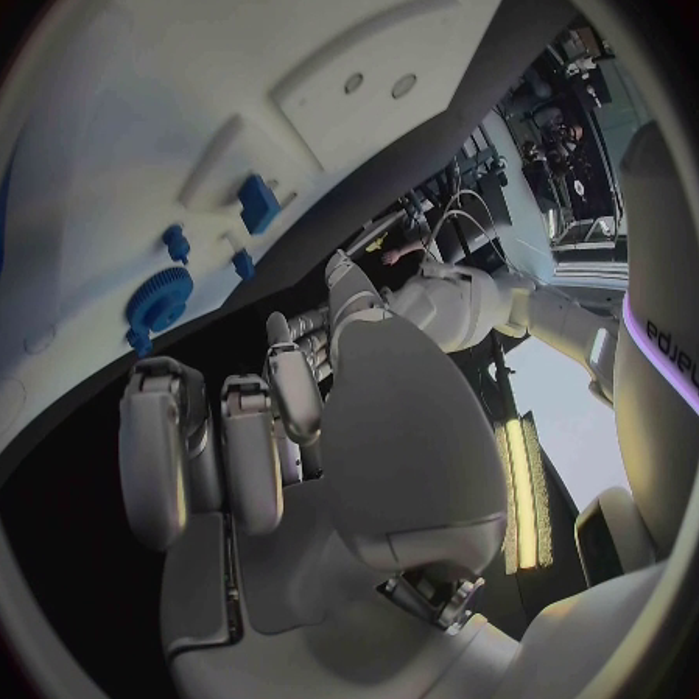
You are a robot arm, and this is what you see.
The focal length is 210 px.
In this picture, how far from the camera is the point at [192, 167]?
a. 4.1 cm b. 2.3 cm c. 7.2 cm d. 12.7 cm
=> c.
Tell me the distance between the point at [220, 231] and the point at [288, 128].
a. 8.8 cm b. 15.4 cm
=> a.
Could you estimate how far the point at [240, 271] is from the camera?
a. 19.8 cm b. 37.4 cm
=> a.
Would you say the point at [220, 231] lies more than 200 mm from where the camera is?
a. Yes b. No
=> b.
